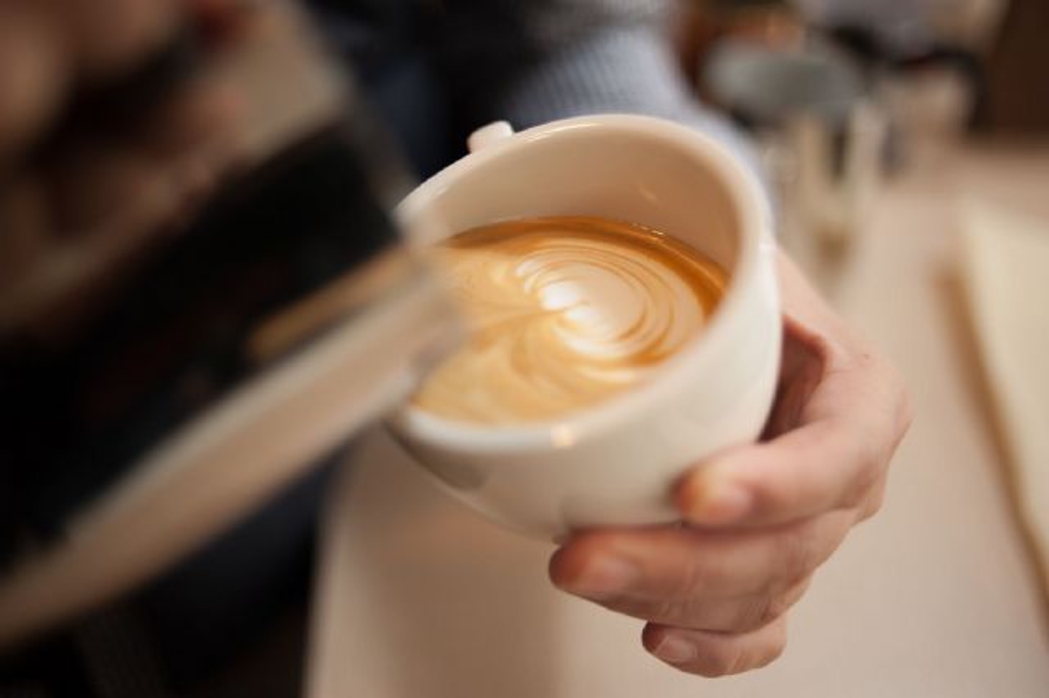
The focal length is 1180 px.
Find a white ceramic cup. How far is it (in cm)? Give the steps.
Location: (679, 394)
Edges: (584, 525), (640, 118)
Size in pixels = sqrt((640 - 584)^2 + (525 - 118)^2) = 411 px
Real size ≈ 9.8 cm
Distance = focal length * real size / size in pixels = 1180 * 9.8 / 411 = 28.1 cm
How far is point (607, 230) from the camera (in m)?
0.35
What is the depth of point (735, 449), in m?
0.29
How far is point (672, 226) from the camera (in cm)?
33.7
